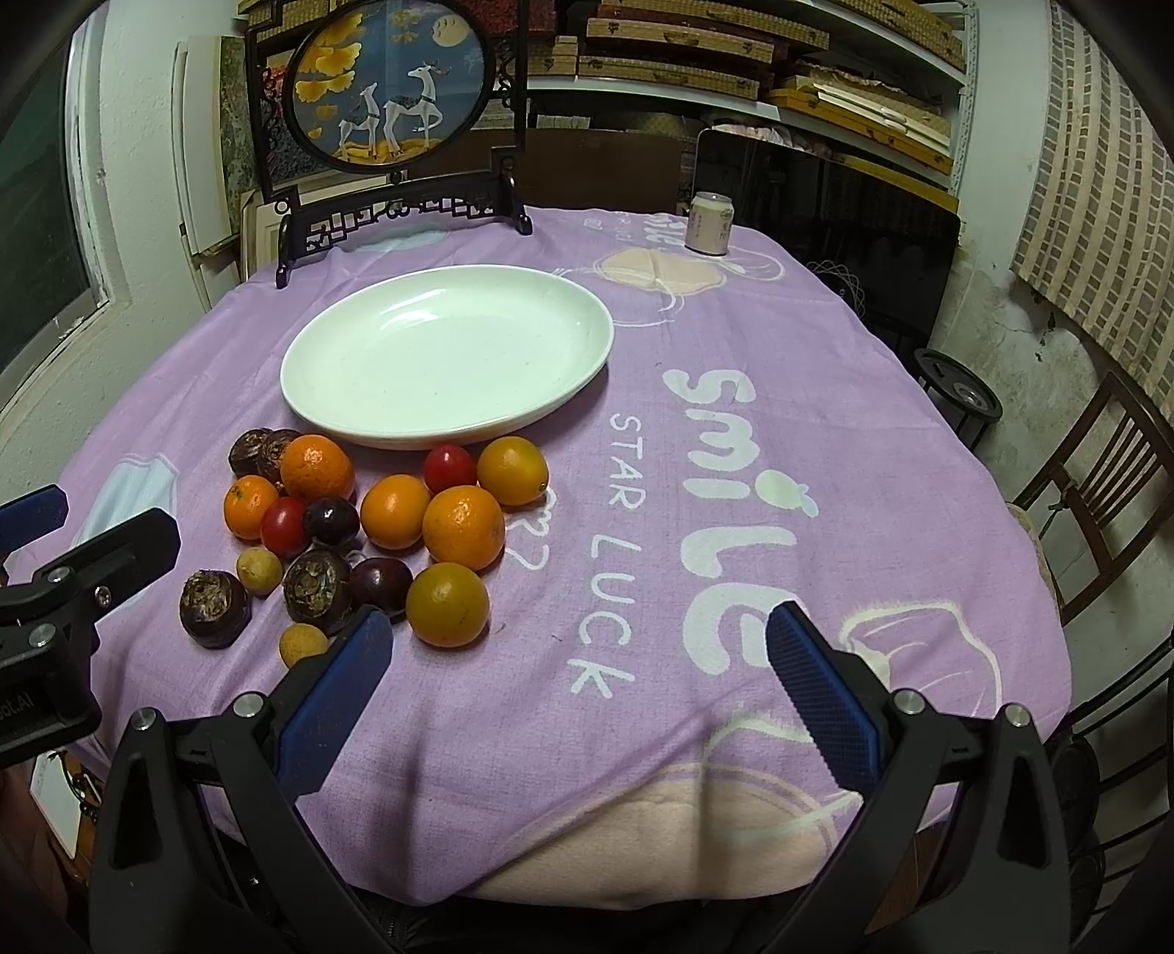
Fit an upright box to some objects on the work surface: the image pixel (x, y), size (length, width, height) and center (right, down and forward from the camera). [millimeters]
1. orange fruit: [447, 605], [34, 27, 30], [-57, 57, 177] mm
2. small yellow fruit: [259, 570], [22, 21, 23], [-164, 51, 182] mm
3. orange fruit: [392, 512], [33, 33, 29], [-94, 22, 213] mm

